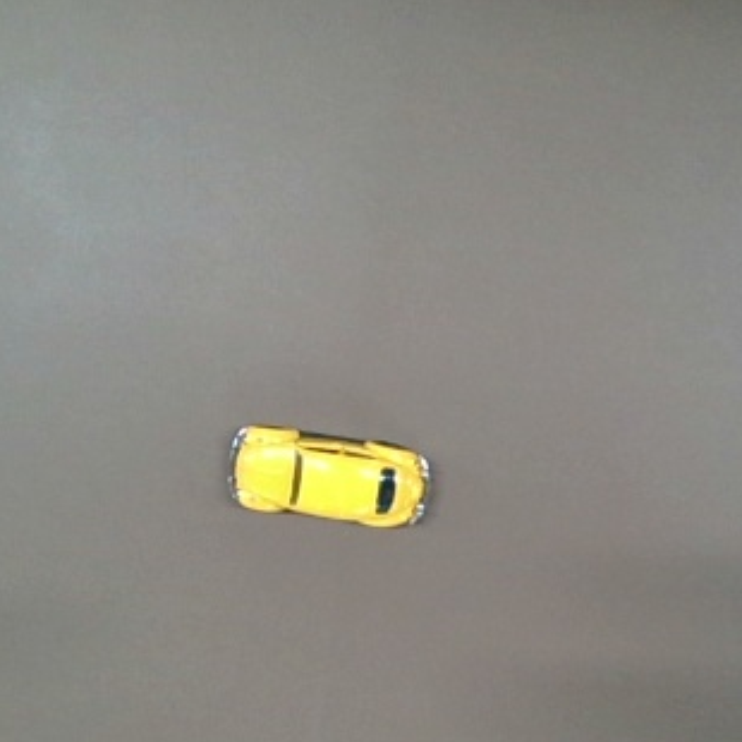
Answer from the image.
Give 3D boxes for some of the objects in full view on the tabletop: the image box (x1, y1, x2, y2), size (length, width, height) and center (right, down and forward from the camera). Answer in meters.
1. yellow toy car: [230, 426, 431, 529]; [0.109, 0.046, 0.036]; [-0.023, 0.058, 0.519] m

